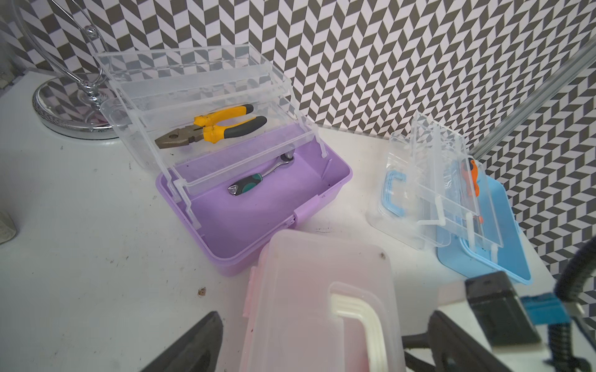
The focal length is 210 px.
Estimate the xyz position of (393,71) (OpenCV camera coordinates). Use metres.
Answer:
(0.206, -0.284, 0.514)

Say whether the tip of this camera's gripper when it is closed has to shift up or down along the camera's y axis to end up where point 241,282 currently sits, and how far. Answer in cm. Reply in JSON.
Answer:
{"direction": "down", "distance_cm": 7.1}

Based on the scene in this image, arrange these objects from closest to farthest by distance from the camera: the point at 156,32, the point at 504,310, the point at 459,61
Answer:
the point at 504,310 → the point at 156,32 → the point at 459,61

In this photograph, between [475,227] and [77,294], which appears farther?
[475,227]

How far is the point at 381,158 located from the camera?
22.76 inches

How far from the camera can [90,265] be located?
0.857ft

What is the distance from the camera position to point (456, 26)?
0.46 metres

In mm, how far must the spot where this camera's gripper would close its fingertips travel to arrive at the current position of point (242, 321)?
230

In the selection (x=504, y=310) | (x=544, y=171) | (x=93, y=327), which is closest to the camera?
(x=504, y=310)

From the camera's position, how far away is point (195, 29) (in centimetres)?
38.3

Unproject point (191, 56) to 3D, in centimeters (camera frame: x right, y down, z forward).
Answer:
(-20.1, -21.8, 35.2)

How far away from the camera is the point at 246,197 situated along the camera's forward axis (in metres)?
0.38

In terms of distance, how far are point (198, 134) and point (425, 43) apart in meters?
0.52

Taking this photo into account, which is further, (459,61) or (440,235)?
(459,61)

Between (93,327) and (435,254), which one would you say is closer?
(93,327)

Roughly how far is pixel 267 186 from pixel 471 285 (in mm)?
338

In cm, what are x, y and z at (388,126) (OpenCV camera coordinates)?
(24.2, -19.3, 63.8)

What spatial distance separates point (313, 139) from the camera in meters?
0.42

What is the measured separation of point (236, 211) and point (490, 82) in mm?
746

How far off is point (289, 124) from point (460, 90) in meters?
0.52

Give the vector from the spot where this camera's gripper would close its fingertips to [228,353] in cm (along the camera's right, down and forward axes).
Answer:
(-10.0, 13.4, 16.1)

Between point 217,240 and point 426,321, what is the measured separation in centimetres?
37.4

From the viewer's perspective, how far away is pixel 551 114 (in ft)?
2.00

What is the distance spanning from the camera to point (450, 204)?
1.124 ft

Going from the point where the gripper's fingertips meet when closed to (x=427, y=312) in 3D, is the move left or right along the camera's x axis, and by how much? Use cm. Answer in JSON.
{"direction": "right", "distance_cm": 21.0}

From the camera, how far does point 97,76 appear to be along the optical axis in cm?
37.4

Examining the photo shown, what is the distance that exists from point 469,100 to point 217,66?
68.7 centimetres
